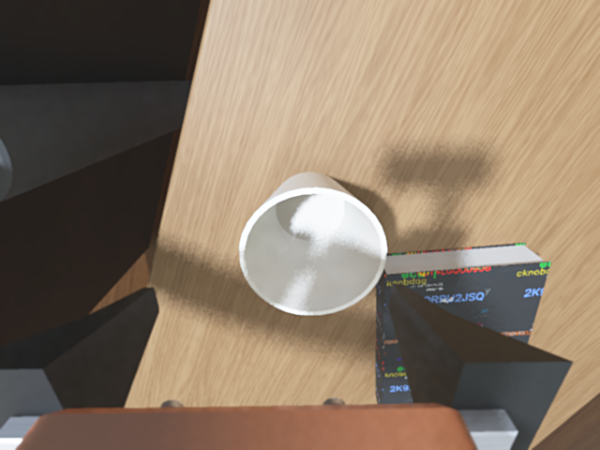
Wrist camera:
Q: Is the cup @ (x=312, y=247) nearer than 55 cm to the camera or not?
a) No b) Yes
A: b
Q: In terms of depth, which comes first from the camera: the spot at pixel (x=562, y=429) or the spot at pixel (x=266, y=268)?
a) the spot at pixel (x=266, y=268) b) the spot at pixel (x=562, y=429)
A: a
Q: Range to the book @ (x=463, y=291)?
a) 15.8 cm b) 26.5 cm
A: b
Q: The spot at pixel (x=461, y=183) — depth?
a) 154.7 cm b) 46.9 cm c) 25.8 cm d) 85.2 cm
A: c
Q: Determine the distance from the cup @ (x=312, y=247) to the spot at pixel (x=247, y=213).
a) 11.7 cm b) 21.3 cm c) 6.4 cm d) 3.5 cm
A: c
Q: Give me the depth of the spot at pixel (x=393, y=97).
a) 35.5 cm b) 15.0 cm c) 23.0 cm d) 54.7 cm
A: c
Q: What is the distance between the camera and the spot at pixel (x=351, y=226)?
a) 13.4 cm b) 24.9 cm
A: b
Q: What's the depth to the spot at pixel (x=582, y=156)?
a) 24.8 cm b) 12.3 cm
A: a
